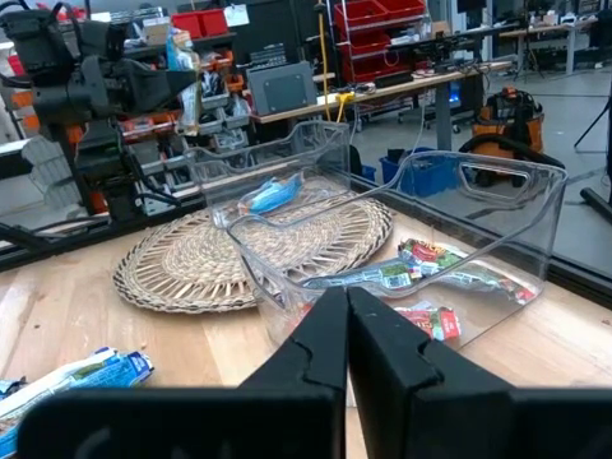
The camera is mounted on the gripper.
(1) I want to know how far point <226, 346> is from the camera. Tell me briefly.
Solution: Around 0.376 meters.
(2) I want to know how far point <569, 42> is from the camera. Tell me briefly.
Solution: Around 5.024 meters.
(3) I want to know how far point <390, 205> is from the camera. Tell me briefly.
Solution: Around 0.599 meters.
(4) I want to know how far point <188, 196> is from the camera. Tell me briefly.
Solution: Around 0.789 meters.
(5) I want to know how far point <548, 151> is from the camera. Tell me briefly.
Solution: Around 3.253 meters.
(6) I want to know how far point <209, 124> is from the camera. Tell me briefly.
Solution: Around 2.286 meters.
